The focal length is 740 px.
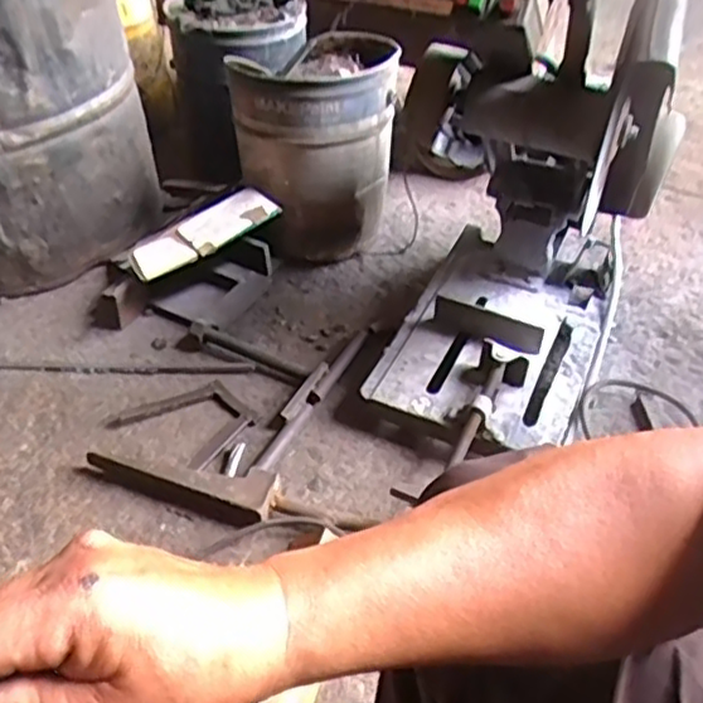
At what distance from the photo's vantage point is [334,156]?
51.36 inches

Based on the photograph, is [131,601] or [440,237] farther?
[440,237]

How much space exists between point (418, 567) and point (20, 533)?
841 millimetres

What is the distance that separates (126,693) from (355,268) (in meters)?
1.19

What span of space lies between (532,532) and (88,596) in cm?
18.4

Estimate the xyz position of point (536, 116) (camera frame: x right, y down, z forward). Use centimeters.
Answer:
(26.0, -33.1, 104.7)

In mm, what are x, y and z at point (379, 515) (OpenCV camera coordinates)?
(39, 224, 1012)

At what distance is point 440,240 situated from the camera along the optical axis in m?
1.48

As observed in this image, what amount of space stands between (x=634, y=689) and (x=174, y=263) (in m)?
1.01

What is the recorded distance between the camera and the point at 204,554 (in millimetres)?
973

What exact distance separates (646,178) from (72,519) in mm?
953

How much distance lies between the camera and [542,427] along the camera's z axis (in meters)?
1.06

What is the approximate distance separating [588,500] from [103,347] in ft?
3.51

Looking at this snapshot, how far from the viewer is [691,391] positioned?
46.15 inches

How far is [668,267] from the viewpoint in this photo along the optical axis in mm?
1409

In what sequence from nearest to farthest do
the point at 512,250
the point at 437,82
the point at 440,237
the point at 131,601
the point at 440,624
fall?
the point at 131,601 → the point at 440,624 → the point at 437,82 → the point at 512,250 → the point at 440,237

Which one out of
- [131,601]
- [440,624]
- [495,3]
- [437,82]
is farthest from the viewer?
[437,82]

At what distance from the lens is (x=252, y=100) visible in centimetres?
124.9

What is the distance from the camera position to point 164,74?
171.6 cm

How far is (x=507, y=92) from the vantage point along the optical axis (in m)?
0.98

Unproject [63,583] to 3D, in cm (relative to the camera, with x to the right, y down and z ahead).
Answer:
(-10.1, 8.1, 26.0)

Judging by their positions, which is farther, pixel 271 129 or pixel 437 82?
pixel 271 129
